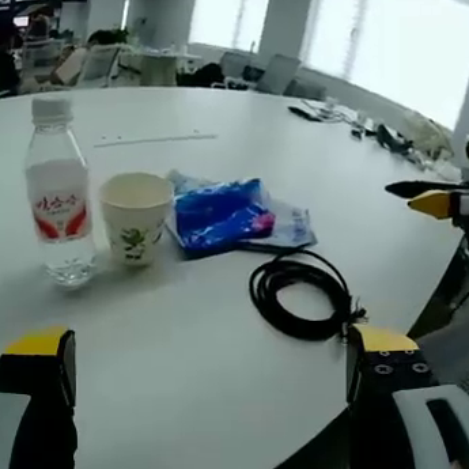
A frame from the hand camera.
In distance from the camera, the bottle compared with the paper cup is closer.
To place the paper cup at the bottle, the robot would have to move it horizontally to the left in the image.
